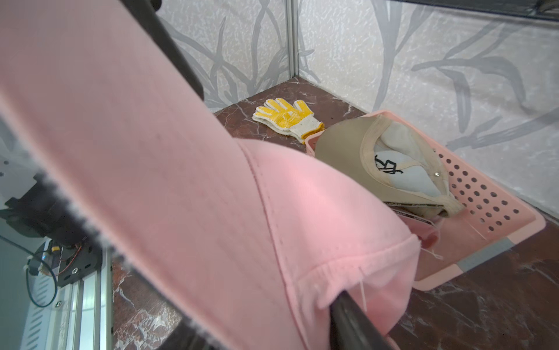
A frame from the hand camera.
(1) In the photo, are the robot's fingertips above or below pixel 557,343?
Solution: Above.
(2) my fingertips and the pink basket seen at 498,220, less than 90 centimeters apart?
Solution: Yep.
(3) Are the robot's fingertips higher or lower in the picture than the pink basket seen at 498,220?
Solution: Lower.
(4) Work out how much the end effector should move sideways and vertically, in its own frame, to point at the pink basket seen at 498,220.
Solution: 34.3 centimeters right, 10.2 centimeters down.
